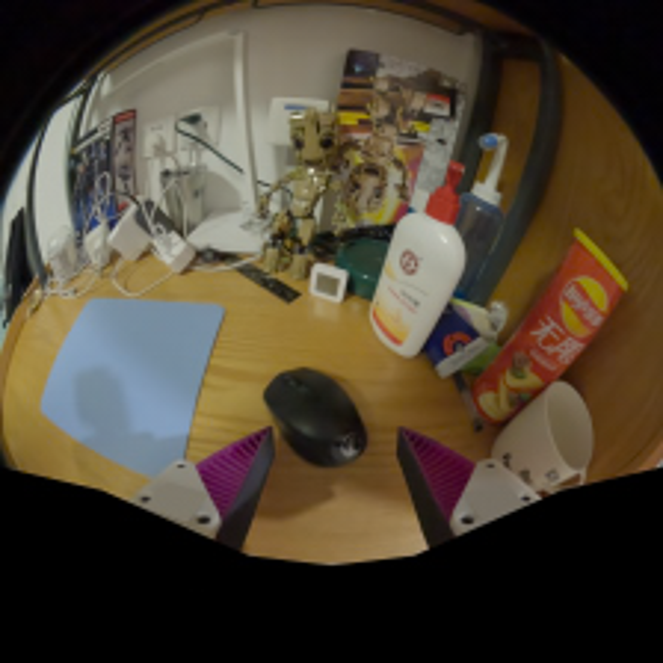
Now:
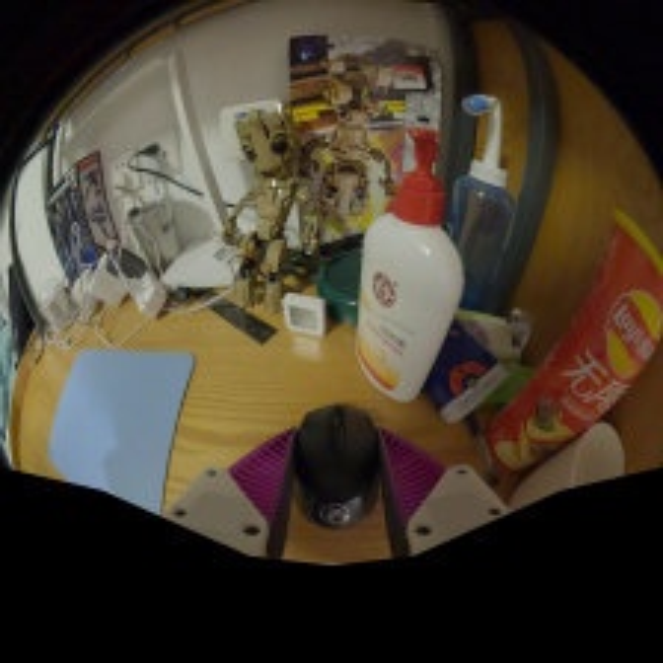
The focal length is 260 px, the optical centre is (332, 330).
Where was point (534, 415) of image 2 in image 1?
[510, 367]
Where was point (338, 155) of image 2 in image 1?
[367, 158]
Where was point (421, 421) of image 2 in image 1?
[420, 374]
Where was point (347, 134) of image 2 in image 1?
[378, 143]
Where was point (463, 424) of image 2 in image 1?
[452, 380]
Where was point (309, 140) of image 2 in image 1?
[345, 141]
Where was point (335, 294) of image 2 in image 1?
[353, 269]
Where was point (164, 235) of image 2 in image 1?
[193, 200]
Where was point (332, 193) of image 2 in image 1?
[355, 189]
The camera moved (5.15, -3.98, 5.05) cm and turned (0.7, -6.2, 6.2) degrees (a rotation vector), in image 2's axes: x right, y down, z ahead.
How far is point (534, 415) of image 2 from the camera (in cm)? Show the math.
In image 1: (510, 367)
Lens distortion: too large to triangulate
Depth: about 12.6 cm
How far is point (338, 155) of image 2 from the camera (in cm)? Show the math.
In image 1: (367, 158)
Lens distortion: too large to triangulate
Depth: about 27.2 cm
